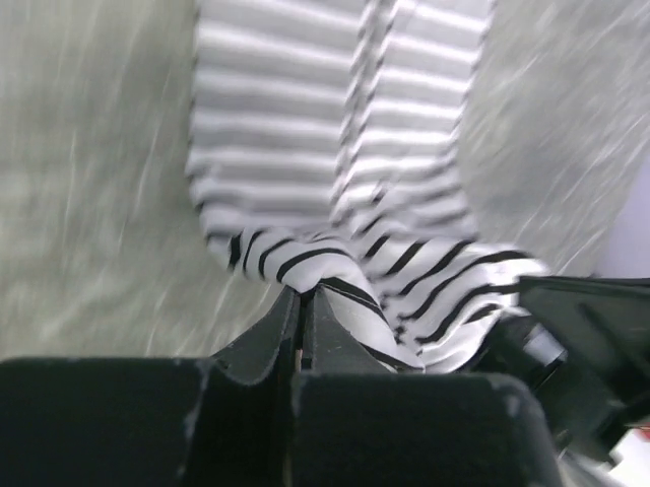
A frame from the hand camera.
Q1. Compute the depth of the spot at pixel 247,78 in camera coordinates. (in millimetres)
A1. 198

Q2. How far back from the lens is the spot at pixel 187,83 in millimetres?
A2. 184

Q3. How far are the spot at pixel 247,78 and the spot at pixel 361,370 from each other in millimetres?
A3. 194

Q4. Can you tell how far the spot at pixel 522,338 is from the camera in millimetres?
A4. 474

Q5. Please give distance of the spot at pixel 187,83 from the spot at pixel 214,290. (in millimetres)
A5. 117

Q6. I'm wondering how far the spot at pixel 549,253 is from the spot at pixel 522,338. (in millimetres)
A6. 111

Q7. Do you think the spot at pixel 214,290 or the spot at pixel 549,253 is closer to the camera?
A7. spot at pixel 214,290

